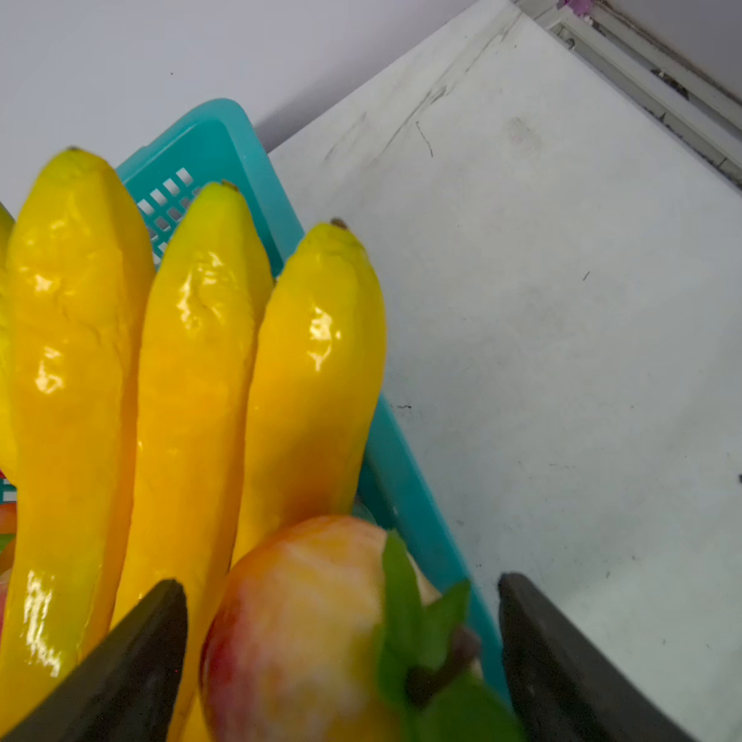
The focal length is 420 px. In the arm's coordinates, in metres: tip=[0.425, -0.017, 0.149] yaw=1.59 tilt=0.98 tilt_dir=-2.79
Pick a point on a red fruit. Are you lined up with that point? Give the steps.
Red fruit: at (302, 635)
Going straight down, the gripper lands at: (331, 596)
Gap right in the picture ≈ 0.005 m, ignoring height (the point only appears left of the landing spot because of the viewpoint)
Gap up in the picture ≈ -0.004 m
Picture right, in the arm's axes = (cos(yaw), sin(yaw)) = (cos(1.59), sin(1.59)) = (-0.019, 1.000)
Picture up, in the arm's axes = (-sin(yaw), cos(yaw)) = (-1.000, -0.019)
Move = gap right × picture right + gap up × picture up = 0.005 × (-0.019, 1.000) + (-0.004) × (-1.000, -0.019) = (0.004, 0.005) m
New position = tip + move = (0.425, -0.017) + (0.004, 0.005) = (0.429, -0.012) m
Length of the move = √(0.004² + 0.005²) = 0.006 m
Lined up (within 0.02 m)? 0.006 < 0.02, so yes
